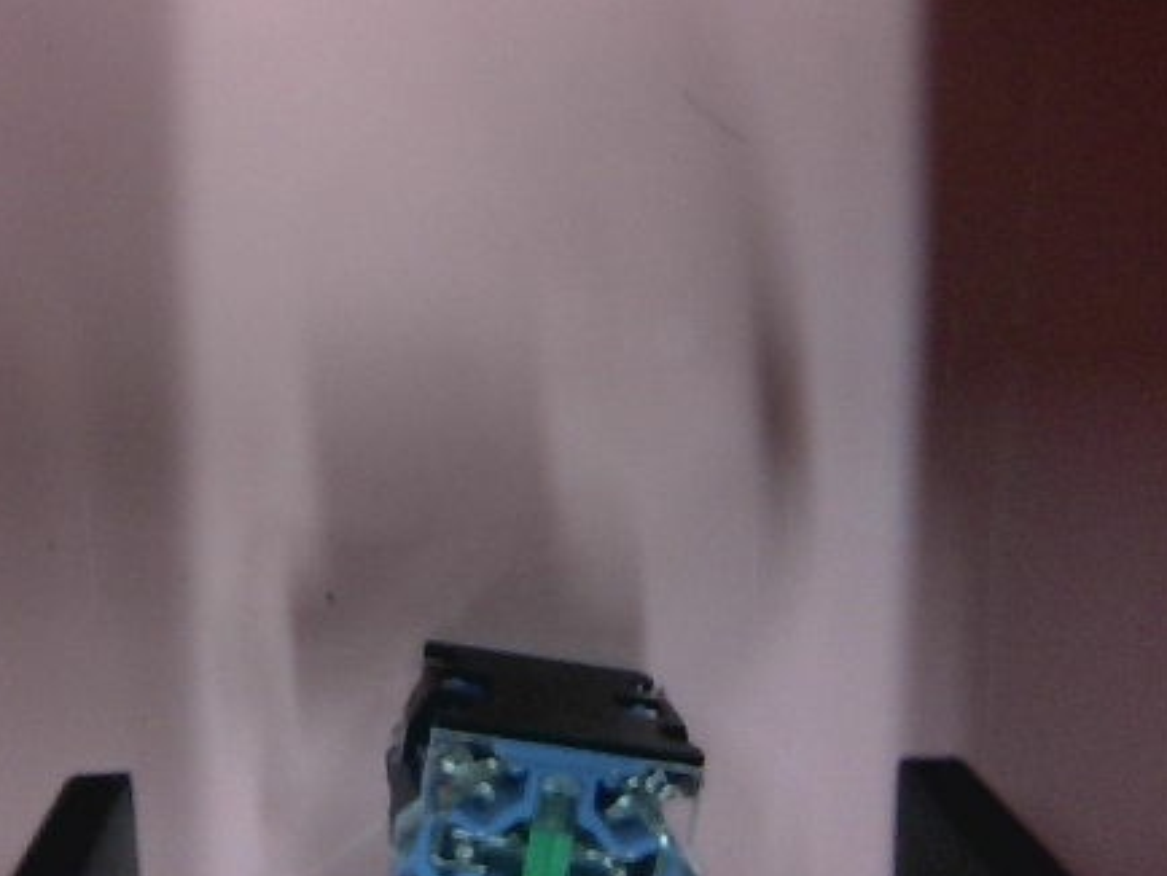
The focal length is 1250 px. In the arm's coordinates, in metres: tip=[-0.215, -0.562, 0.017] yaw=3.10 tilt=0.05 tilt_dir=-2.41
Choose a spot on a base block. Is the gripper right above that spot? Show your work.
Base block: pixel (544, 828)
Where the gripper would land: (506, 791)
Offset right in the image: about 0.003 m
Offset up in the image: about 0.001 m
Image right, in the arm's axes = (cos(yaw), sin(yaw)) = (cos(3.10), sin(3.10)) = (-0.999, 0.042)
Image up, in the arm's axes = (-sin(yaw), cos(yaw)) = (-0.042, -0.999)
Move = offset right * image right + offset up * image up = 0.003 * (-0.999, 0.042) + 0.001 * (-0.042, -0.999) = (-0.003, -0.001) m
Goal = tip + move = (-0.215, -0.562) + (-0.003, -0.001) = (-0.218, -0.563) m
Length of the move = sqrt((-0.003)^2 + (-0.001)^2) = 0.003 m
Lined up (within 0.02 m)? 0.003 < 0.02, so yes
